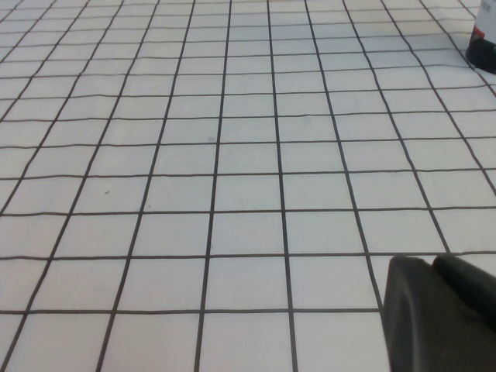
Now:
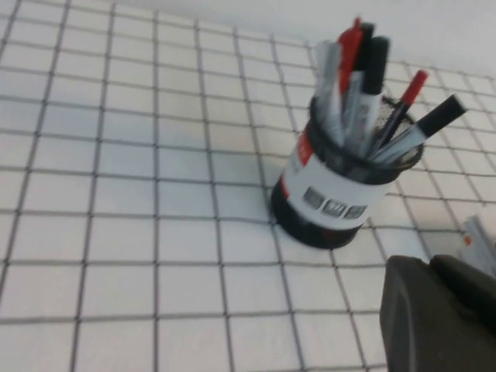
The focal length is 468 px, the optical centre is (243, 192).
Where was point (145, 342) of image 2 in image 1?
[384, 125]
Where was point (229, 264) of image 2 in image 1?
[441, 88]
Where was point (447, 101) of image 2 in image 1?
out of view
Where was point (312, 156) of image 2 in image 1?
out of view
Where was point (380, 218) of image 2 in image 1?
out of view
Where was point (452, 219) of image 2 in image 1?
out of view
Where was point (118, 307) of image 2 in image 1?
[358, 111]
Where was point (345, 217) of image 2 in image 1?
out of view
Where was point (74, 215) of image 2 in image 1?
[311, 72]
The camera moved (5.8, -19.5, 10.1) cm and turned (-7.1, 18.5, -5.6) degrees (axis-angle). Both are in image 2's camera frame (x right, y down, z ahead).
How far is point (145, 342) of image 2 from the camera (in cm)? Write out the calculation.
Match in image 1: (384, 125)
Lens distortion: small
Without the rotation = (384, 125) rotated by (7.1, -18.5, 5.6) degrees = (239, 75)
Parallax in y = 75 - 342 = -267 px
Pixels from centre = 75 - 192 = -117 px
Depth = (focal length * move down - pixels from centre * move ahead) / parallax = (468 * (-19.5) - (-117) * 10.1) / (-267) = (-9126 - (-1181.7)) / (-267) = -7944.3 / (-267) = 29.8 cm
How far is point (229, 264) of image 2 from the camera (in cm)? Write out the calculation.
Match in image 1: (441, 88)
Lens distortion: small
Without the rotation = (441, 88) rotated by (7.1, -18.5, 5.6) degrees = (294, 48)
Parallax in y = 48 - 264 = -216 px
Pixels from centre = 48 - 192 = -144 px
Depth = (focal length * move down - pixels from centre * move ahead) / parallax = (468 * (-19.5) - (-144) * 10.1) / (-216) = (-9126 - (-1454.4)) / (-216) = -7671.6 / (-216) = 35.5 cm
